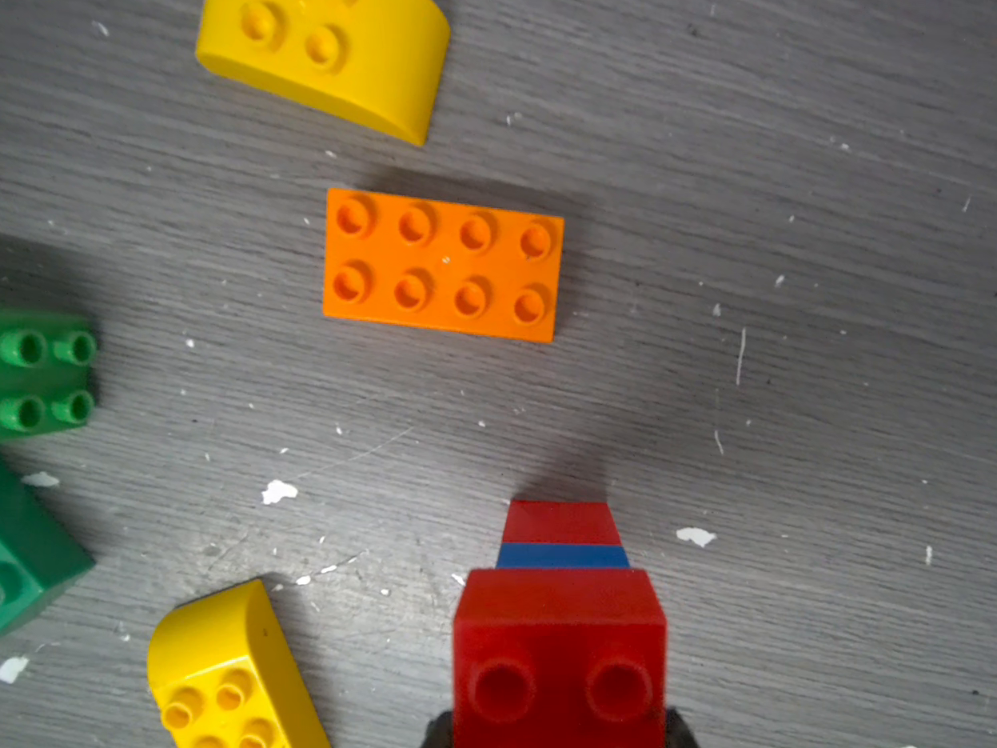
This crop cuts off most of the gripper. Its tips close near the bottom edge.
in my own camera frame should I move up or down so I'm pointing straight at the domed yellow brick at <323, 38>
Up
What lateral offset separates the domed yellow brick at <323, 38> from the gripper's fingertips?
Left by 6.1cm
What lateral offset separates the orange brick at <443, 266> from the gripper's fingertips?
Left by 3.4cm
